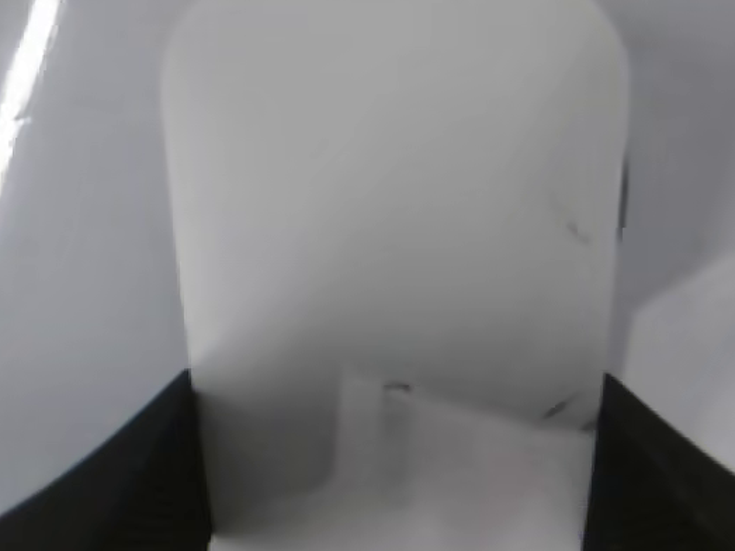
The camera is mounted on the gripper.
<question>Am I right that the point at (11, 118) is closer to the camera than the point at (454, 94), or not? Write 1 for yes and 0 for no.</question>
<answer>0</answer>
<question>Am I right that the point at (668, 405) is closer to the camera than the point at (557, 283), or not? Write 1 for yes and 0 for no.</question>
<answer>0</answer>
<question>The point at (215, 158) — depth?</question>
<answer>about 96 millimetres</answer>
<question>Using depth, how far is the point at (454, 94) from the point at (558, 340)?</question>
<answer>about 38 millimetres</answer>
